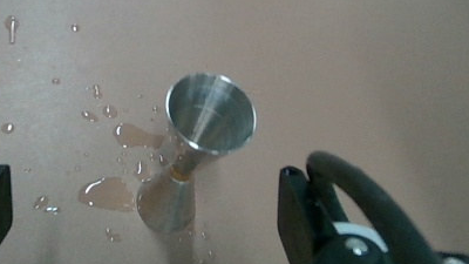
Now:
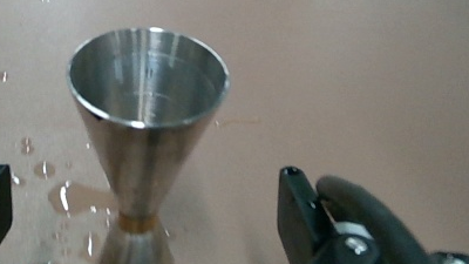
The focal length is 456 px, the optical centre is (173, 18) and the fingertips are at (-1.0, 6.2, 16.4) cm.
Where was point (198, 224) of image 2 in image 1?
[213, 177]
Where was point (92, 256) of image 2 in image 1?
[140, 175]
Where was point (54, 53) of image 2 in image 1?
[115, 11]
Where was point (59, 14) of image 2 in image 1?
out of view
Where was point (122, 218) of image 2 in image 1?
[173, 169]
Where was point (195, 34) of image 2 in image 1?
[223, 7]
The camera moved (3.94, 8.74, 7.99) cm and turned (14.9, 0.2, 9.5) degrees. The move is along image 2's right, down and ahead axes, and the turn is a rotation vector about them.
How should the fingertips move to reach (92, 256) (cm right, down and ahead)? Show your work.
Match in image 1: (140, 175)
Lens distortion: small
Without the rotation = (140, 175) rotated by (-14.9, -0.2, -9.5) degrees = (175, 328)
Shift in x = 175 - 92 = 83 px
Pixels from centre = 175 - 173 = 2 px
Depth = (focal length * move right - pixels from centre * move ahead) / shift = (456 * 3.94 - 2 * 7.99) / 83 = (1796.64 - 15.98) / 83 = 1780.66 / 83 = 21.5 cm
Right of the camera = (x - centre x) * depth / focal length = (92 - 173) * 21.5 / 456 = -3.8 cm
Down from the camera = (y - centre y) * depth / focal length = (256 - 18) * 21.5 / 456 = 11.2 cm
From the fingertips = (right, down, depth) - fingertips = (-3.8, 11.2, 21.5) - (-1.0, 6.2, 16.4) = (-2.8, 5.0, 5.1) cm
Is that point where the fingertips would close? no
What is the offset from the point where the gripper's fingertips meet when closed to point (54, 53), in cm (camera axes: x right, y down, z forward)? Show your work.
Match in image 1: (115, 11)
Lens distortion: small
Without the rotation = (115, 11) rotated by (-14.9, -0.2, -9.5) degrees = (121, 142)
Shift in y = 142 - 53 = 89 px
Pixels from centre = 142 - 18 = 124 px
Depth = (focal length * move down - pixels from centre * move ahead) / shift = (456 * 8.74 - 124 * 7.99) / 89 = (3985.44 - 990.76) / 89 = 2994.68 / 89 = 33.6 cm
Right of the camera = (x - centre x) * depth / focal length = (54 - 173) * 33.6 / 456 = -8.8 cm
Down from the camera = (y - centre y) * depth / focal length = (53 - 18) * 33.6 / 456 = 2.6 cm
From the fingertips = (right, down, depth) - fingertips = (-8.8, 2.6, 33.6) - (-1.0, 6.2, 16.4) = (-7.8, -3.6, 17.2) cm
Is that point where the fingertips would close? no
